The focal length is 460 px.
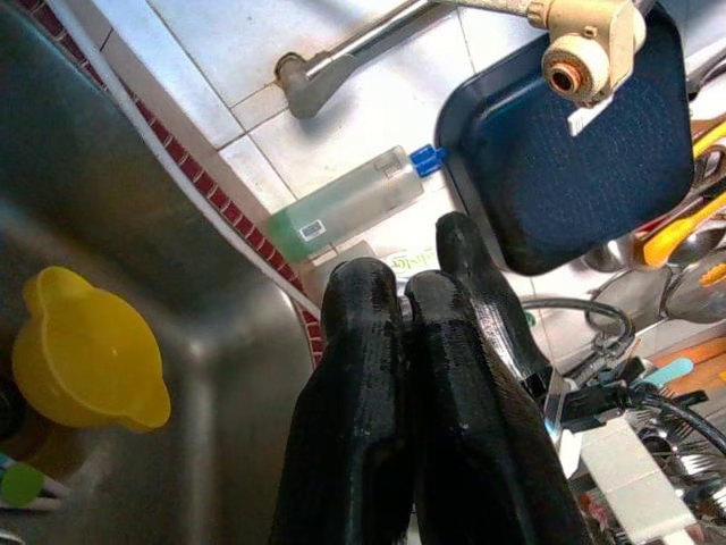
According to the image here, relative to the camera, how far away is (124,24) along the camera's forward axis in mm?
377

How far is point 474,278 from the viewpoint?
16.7 centimetres

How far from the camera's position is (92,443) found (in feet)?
1.19

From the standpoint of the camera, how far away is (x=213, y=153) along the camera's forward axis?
461 millimetres

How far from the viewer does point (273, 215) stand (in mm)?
504

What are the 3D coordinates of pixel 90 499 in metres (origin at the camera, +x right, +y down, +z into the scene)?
(-0.206, 0.172, 0.341)

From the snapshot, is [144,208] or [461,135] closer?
[144,208]

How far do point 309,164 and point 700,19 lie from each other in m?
0.47

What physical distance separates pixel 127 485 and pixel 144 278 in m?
0.18

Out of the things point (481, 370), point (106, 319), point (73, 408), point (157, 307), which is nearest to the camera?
point (481, 370)

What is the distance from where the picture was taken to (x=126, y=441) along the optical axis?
0.39m

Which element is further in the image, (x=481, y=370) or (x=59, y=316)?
(x=59, y=316)

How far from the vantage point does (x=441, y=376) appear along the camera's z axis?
0.07 metres

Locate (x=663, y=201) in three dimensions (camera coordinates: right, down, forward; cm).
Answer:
(37.7, -8.8, 56.8)

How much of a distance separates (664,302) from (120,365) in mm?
812

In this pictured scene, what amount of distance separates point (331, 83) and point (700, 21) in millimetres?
440

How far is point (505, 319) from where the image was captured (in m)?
0.16

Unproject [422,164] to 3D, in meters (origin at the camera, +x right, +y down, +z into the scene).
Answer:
(0.064, -0.117, 0.497)

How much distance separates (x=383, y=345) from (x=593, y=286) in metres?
0.78

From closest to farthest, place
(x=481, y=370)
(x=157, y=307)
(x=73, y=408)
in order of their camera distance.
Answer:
(x=481, y=370) < (x=73, y=408) < (x=157, y=307)

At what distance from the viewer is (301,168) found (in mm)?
520

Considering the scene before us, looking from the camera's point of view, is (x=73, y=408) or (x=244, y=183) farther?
(x=244, y=183)

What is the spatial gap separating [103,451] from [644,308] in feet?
2.71
